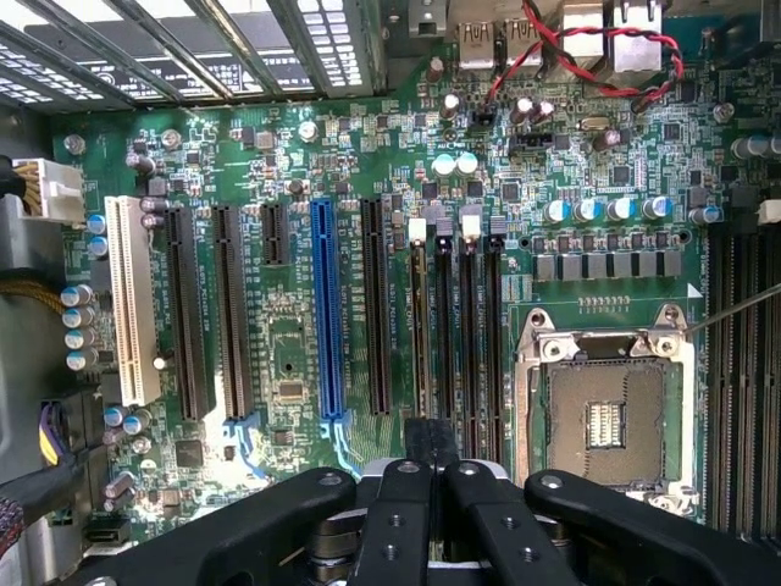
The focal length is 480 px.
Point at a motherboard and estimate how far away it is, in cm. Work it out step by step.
Location: (315, 275)
Opposite edges: (91, 310), (708, 269)
Apparent size = √((708 − 91)² + (310 − 269)²) = 618 px
Actual size ≈ 26.7 cm
Depth = focal length × actual size / apparent size = 480 × 26.7 / 618 = 20.7 cm
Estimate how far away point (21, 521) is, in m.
0.144
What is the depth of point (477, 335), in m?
0.204
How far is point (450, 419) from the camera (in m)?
0.207
